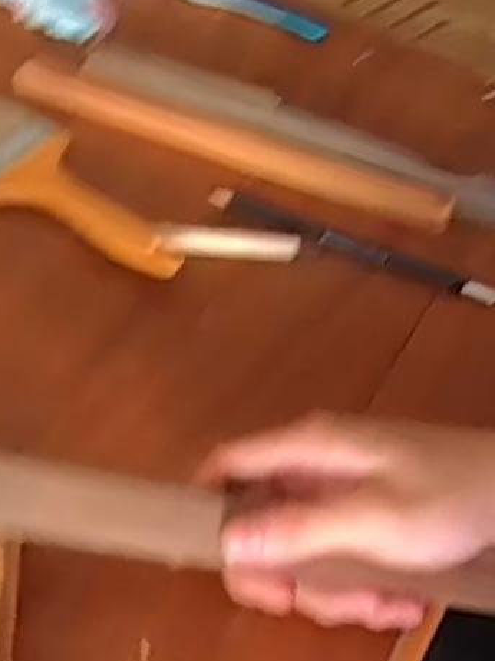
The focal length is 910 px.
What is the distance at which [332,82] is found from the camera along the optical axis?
2.027ft

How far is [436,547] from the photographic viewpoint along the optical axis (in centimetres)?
36.3

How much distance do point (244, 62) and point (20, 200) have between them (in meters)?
0.215

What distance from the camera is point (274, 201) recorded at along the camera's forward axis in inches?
21.52

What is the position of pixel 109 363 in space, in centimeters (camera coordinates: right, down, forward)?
(-7.1, 1.6, 47.0)

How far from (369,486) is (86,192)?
9.60 inches

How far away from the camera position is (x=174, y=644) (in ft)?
1.302

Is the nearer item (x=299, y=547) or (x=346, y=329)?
(x=299, y=547)

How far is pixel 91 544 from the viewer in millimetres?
369

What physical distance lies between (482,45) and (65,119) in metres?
0.614

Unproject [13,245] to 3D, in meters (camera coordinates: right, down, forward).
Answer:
(-0.130, -0.048, 0.504)

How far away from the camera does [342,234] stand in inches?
21.00

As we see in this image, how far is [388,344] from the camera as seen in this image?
19.71 inches

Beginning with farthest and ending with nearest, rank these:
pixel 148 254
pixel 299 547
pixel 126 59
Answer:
pixel 126 59
pixel 148 254
pixel 299 547

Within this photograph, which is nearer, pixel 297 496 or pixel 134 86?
pixel 297 496

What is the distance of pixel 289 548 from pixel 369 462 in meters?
0.046

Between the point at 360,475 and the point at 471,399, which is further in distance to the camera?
the point at 471,399

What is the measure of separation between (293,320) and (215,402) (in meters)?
0.066

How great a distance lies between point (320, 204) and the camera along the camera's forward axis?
541 millimetres

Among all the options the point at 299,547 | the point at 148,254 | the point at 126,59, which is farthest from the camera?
the point at 126,59

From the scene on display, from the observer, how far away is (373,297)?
19.88 inches

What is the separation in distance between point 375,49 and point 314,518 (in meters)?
0.367

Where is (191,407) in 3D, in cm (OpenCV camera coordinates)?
(-2.8, 3.8, 46.2)
